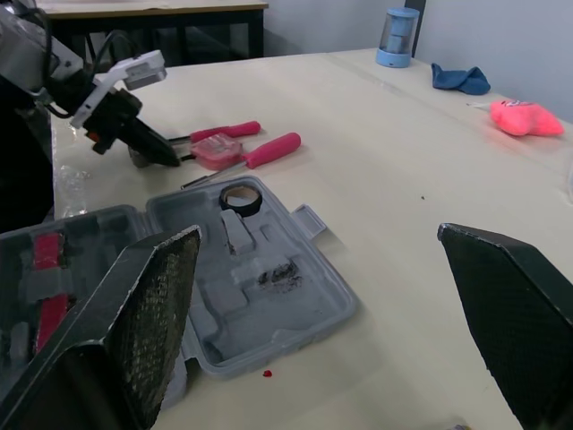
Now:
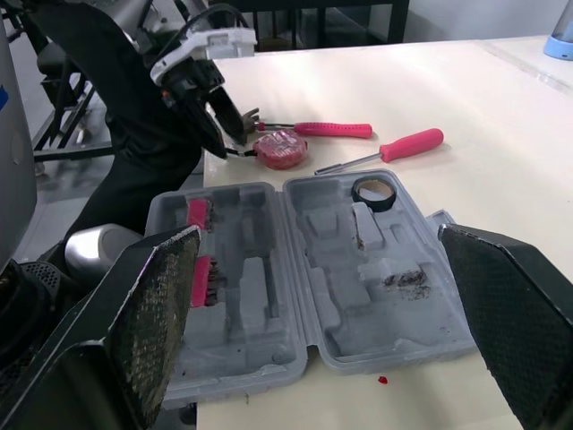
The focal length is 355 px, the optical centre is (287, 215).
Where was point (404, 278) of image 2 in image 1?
[276, 273]
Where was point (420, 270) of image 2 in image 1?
[290, 263]
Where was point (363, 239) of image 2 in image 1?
[233, 244]
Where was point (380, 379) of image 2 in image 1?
[265, 373]
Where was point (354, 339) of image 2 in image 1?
[234, 341]
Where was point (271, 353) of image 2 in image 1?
hidden
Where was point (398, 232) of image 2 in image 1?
[268, 232]
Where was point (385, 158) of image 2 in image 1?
[250, 165]
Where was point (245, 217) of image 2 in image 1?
[108, 244]
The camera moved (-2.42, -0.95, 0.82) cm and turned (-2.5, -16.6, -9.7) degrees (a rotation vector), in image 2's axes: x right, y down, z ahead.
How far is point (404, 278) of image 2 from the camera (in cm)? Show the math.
Same point in image 1: (276, 273)
Lens distortion: small
Corrected for the turn = (276, 273) rotated by (2.5, 16.6, 9.7) degrees = (371, 265)
Disparity in x = 371 − 404 = -33 px
Pixels from centre = 371 − 287 = 84 px
Depth = (focal length × move right − pixels from centre × move ahead) / disparity = (355 × (-2.42) − 84 × 0.82) / (-33) = (-859.1 − 68.88) / (-33) = -927.98 / (-33) = 28.1 cm
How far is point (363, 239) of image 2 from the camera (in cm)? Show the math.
Same point in image 1: (233, 244)
Lens distortion: small
Corrected for the turn = (233, 244) rotated by (2.5, 16.6, 9.7) degrees = (333, 228)
Disparity in x = 333 − 363 = -30 px
Pixels from centre = 333 − 287 = 46 px
Depth = (focal length × move right − pixels from centre × move ahead) / disparity = (355 × (-2.42) − 46 × 0.82) / (-30) = (-859.1 − 37.72) / (-30) = -896.82 / (-30) = 29.9 cm
